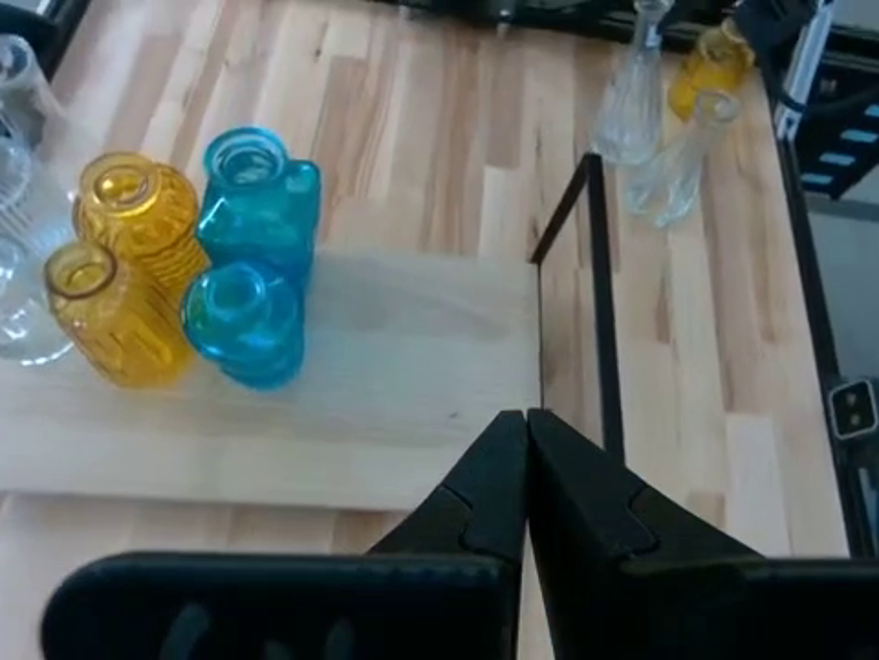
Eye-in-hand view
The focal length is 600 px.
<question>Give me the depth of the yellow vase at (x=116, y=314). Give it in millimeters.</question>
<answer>328</answer>
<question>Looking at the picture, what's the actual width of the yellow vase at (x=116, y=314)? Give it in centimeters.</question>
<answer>6</answer>
